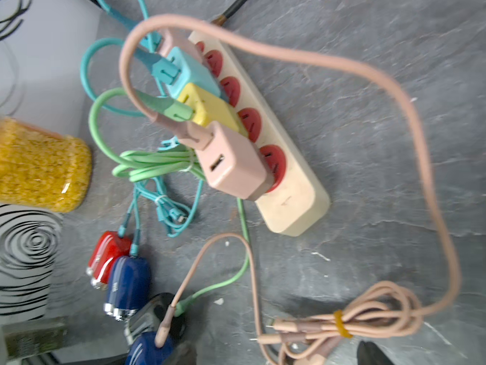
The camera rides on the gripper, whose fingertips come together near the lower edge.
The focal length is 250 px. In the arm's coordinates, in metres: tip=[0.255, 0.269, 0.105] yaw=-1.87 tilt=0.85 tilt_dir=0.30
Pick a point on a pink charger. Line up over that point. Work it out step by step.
Pink charger: at (234, 164)
Going straight down, the gripper lands at: (344, 320)
Offset right in the image ≈ -0.041 m
Offset up in the image ≈ 0.088 m
Image right, in the arm's axes = (cos(yaw), sin(yaw)) = (cos(-1.87), sin(-1.87)) = (-0.295, -0.956)
Image up, in the arm's axes = (-sin(yaw), cos(yaw)) = (0.956, -0.295)
Move = offset right × image right + offset up × image up = -0.041 × (-0.295, -0.956) + 0.088 × (0.956, -0.295) = (0.096, 0.013) m
Target = tip + move = (0.255, 0.269) + (0.096, 0.013) = (0.351, 0.282) m
Length of the move = √(0.096² + 0.013²) = 0.097 m
Lined up to begin with (within 0.02 m)? 0.097 ≥ 0.02, so no
